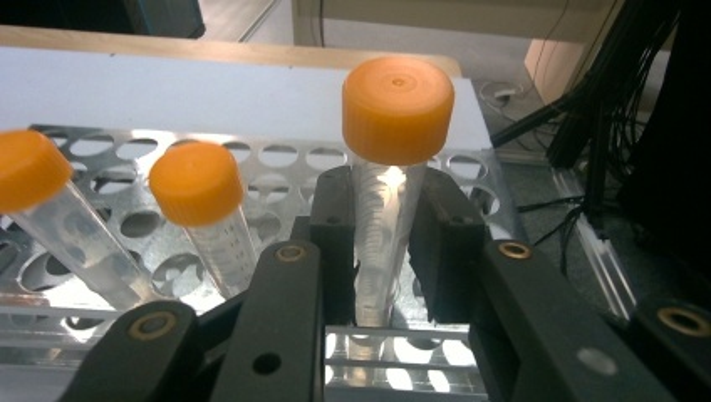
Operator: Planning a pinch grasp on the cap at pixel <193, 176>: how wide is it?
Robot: 0.020 m
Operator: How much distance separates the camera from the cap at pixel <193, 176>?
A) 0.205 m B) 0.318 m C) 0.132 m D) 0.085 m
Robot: D)
